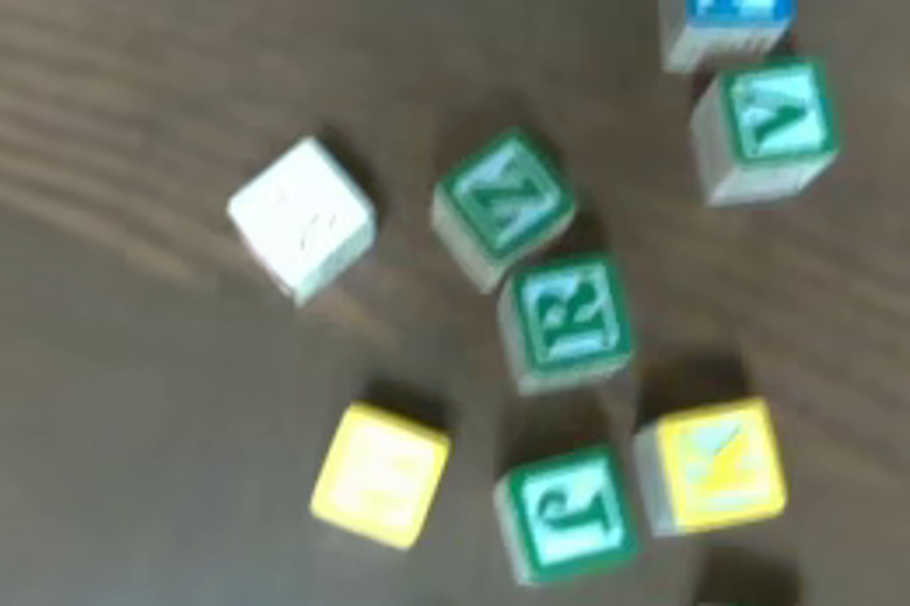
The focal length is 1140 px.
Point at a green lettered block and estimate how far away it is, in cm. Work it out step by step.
Pixel: (565, 509)
Endpoints: (507, 533), (625, 501)
Apparent size = sqrt((625 - 507)^2 + (533 - 501)^2) = 122 px
Real size ≈ 3.3 cm
Depth = focal length * real size / apparent size = 1140 * 3.3 / 122 = 30.8 cm
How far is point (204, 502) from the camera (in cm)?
33.7
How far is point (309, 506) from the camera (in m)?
0.336
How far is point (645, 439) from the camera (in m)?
0.318
